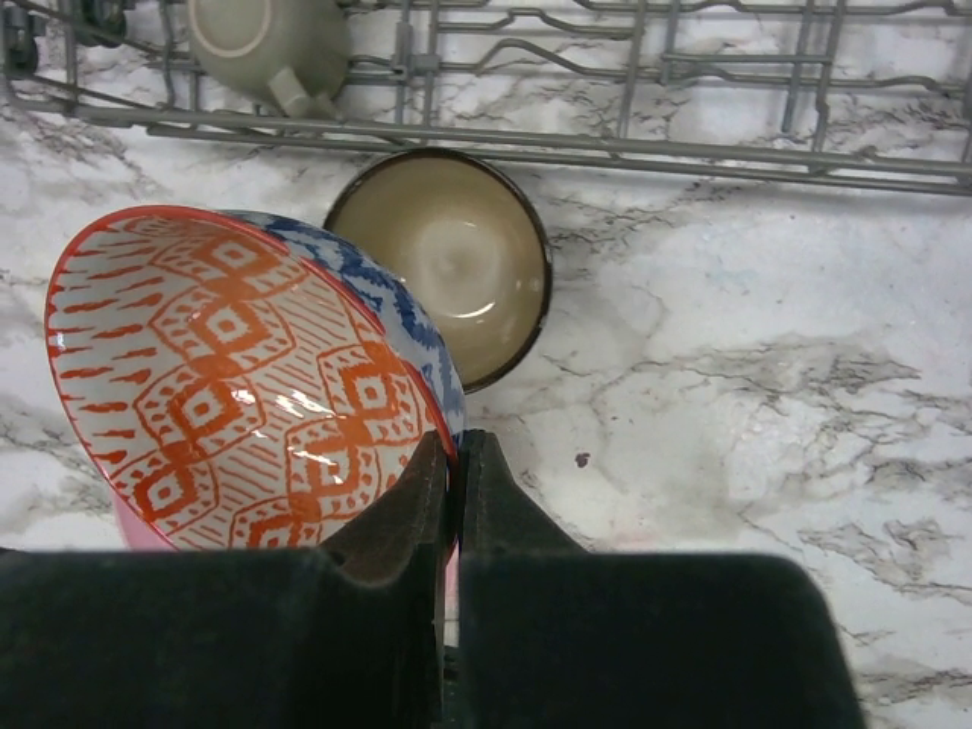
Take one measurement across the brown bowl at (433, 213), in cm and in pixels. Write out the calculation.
True size ≈ 10.5 cm
Edges: (382, 161), (536, 340)
Size in pixels = √((536 − 382)² + (340 − 161)²) = 236 px
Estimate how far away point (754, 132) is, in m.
0.281
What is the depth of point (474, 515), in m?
0.092
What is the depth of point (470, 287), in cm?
31.8
